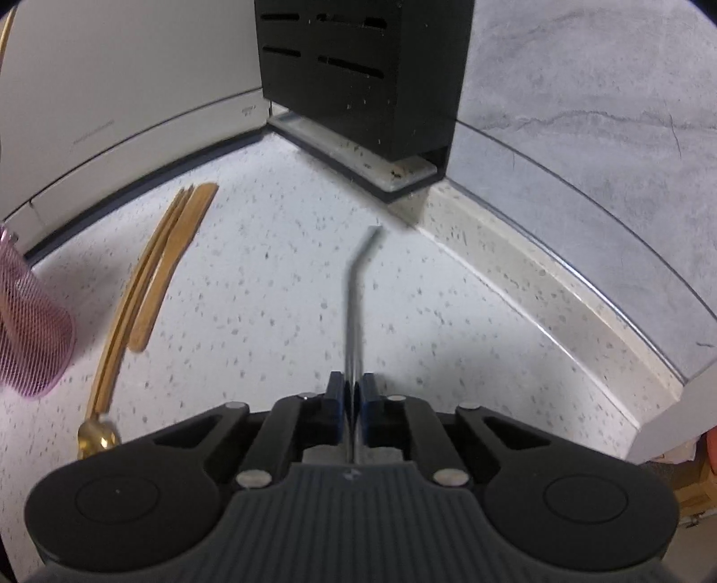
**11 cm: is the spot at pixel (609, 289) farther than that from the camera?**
yes

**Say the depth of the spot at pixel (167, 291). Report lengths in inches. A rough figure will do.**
8

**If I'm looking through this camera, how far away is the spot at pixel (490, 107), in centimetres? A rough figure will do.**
16

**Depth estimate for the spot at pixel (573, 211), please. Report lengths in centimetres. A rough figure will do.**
15

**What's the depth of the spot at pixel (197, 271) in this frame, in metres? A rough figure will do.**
0.23

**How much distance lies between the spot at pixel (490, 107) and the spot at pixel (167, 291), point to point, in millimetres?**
245

